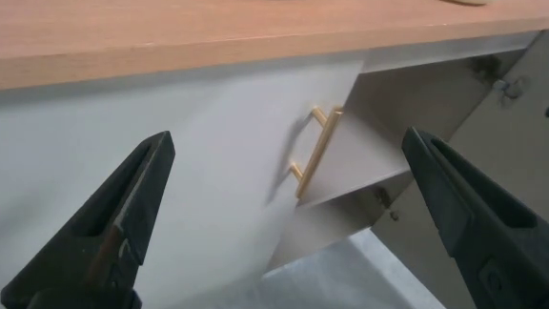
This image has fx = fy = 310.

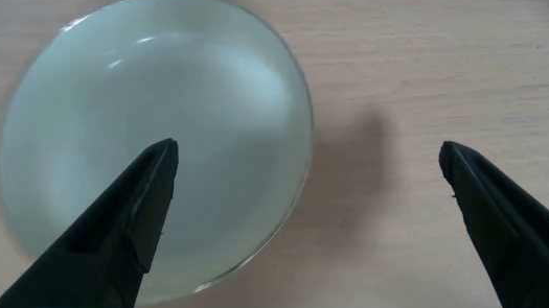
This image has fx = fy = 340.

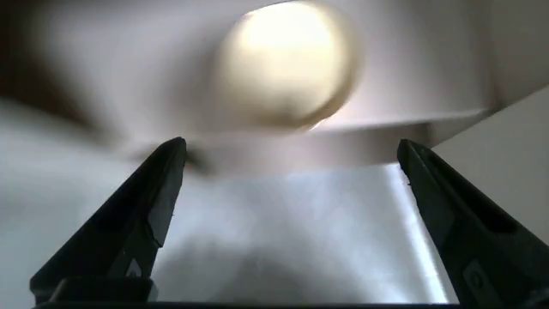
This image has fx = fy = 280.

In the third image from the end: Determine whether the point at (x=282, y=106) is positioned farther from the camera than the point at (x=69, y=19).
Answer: Yes
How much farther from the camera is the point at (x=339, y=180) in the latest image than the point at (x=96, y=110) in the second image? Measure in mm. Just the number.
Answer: 509
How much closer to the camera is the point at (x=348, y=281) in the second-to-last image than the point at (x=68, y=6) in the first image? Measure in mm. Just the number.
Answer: 27
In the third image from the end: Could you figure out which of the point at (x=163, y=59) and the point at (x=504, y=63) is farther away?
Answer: point at (x=504, y=63)
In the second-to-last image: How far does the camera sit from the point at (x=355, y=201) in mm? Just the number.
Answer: 151
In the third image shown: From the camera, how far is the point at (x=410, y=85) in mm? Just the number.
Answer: 277
